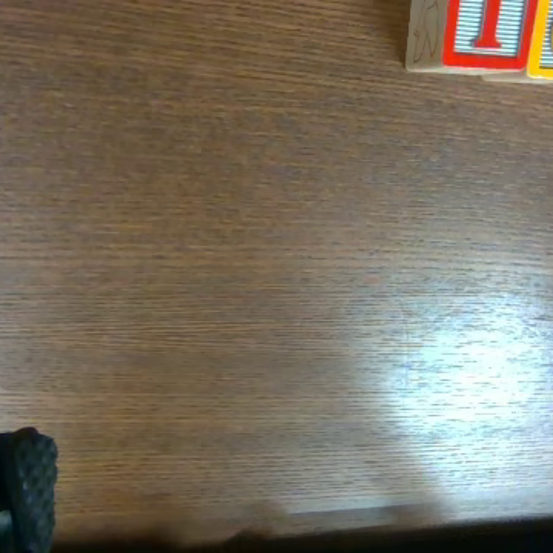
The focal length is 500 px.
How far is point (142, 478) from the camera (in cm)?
22.2
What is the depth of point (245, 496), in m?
0.23
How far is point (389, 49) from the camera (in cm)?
18.2
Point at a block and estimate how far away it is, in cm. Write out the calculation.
Position in the image: (469, 33)
Edge pixels: (409, 36), (530, 36)
Size in the image = 530 − 409 = 121 px
True size ≈ 4.0 cm
Depth = focal length × true size ÷ size in the image = 500 × 4.0 ÷ 121 = 16.5 cm
